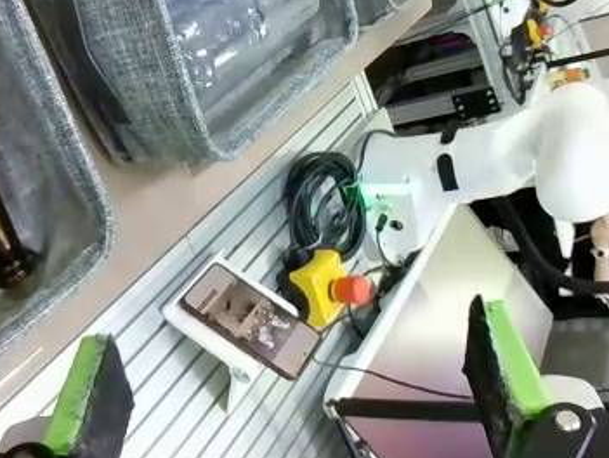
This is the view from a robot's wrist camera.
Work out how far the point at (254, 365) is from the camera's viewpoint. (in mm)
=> About 644 millimeters.
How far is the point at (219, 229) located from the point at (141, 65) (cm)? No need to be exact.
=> About 38 centimeters.
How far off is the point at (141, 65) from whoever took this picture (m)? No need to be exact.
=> About 0.37 meters.
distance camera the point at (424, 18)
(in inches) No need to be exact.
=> About 75 inches.
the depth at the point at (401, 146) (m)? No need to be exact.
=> About 0.96 meters.
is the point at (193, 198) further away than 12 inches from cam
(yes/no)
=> Yes.
